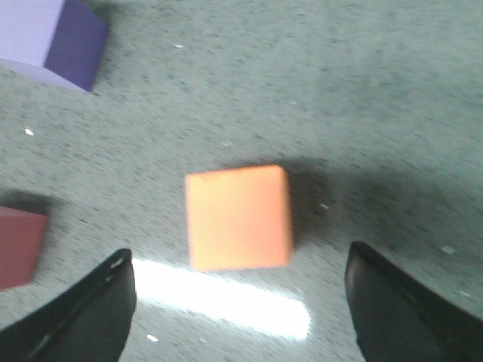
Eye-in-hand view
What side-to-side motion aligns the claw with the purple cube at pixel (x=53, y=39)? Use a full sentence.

To line the gripper up with the purple cube at pixel (x=53, y=39), it needs to move 13.6 centimetres left.

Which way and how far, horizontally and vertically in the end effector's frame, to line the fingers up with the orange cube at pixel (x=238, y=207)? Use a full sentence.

The alignment correction needed for the orange cube at pixel (x=238, y=207) in the end effector's frame is 0.4 centimetres left and 2.9 centimetres down.

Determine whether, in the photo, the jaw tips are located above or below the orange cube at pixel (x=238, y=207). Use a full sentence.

The jaw tips appear below the orange cube at pixel (x=238, y=207) in the photo.

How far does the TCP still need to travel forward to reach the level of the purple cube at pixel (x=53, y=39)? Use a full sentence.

To be level with the purple cube at pixel (x=53, y=39), the gripper must still advance 18.3 centimetres.

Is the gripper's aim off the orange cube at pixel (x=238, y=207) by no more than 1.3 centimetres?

No.

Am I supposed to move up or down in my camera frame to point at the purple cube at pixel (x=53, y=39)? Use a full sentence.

In the wrist camera image, pointing straight at the purple cube at pixel (x=53, y=39) requires the gripper to move up.

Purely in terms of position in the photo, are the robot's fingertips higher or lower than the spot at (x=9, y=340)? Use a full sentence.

The robot's fingertips are higher in the photo.

